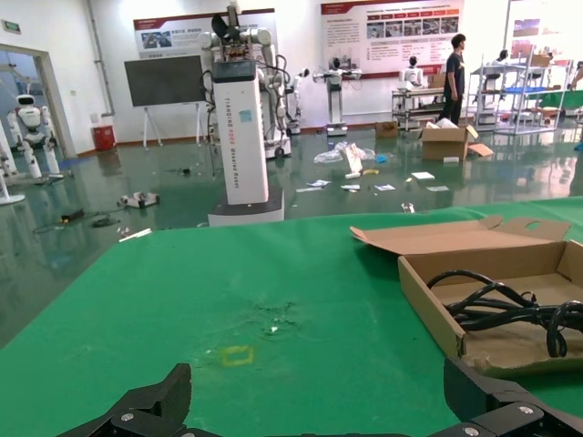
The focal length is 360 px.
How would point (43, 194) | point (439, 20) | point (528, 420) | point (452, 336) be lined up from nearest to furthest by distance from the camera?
point (528, 420)
point (452, 336)
point (43, 194)
point (439, 20)

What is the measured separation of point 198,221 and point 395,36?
4.92 meters

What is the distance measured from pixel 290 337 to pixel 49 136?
17.589ft

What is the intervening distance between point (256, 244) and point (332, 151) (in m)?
4.28

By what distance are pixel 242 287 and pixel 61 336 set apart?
26.1cm

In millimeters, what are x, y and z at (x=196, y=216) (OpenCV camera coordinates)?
(-857, -5, 3306)

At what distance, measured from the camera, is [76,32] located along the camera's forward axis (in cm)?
578.0

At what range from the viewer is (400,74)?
238.95 inches

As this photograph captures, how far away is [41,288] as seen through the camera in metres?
2.28

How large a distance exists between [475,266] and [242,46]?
7.536ft

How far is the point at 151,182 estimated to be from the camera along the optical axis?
439.7 centimetres

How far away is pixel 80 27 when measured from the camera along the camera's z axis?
19.256 ft

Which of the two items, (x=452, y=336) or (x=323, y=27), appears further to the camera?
(x=323, y=27)

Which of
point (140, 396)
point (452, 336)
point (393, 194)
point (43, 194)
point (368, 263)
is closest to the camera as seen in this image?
point (140, 396)

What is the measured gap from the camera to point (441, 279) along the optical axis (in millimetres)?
496

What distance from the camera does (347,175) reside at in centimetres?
398.4

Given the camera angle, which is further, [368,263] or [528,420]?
[368,263]

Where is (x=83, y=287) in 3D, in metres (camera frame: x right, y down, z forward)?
(-0.353, 0.121, 0.609)

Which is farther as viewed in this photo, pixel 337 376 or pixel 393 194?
pixel 393 194

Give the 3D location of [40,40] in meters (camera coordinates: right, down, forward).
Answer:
(-3.672, -2.606, 5.223)

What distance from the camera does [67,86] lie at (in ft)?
18.69

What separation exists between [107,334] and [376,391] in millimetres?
360

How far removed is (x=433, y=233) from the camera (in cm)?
68.1
